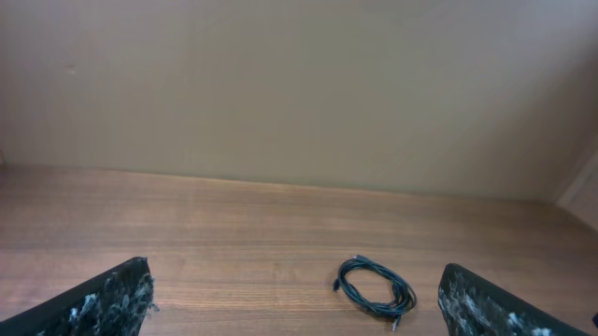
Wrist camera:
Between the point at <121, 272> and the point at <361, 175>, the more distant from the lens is the point at <361, 175>.
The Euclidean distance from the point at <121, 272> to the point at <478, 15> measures 81.8 cm.
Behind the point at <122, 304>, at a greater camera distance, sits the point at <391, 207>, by 72.9 cm.
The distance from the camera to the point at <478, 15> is 66.1 cm.
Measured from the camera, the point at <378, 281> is 57.6 cm away.
